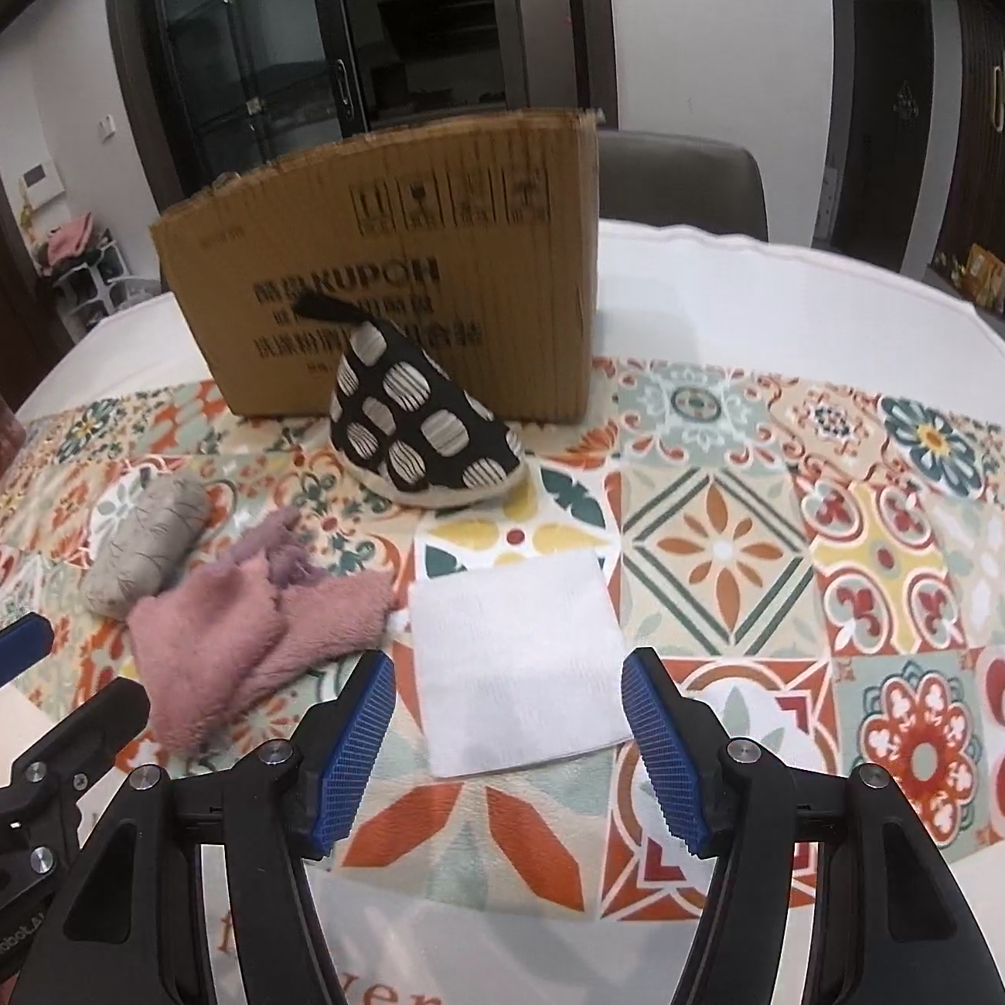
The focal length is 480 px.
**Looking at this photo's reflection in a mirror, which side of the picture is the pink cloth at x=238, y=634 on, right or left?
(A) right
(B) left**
A

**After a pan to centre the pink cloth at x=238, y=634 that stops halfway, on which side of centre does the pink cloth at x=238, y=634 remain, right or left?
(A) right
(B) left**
B

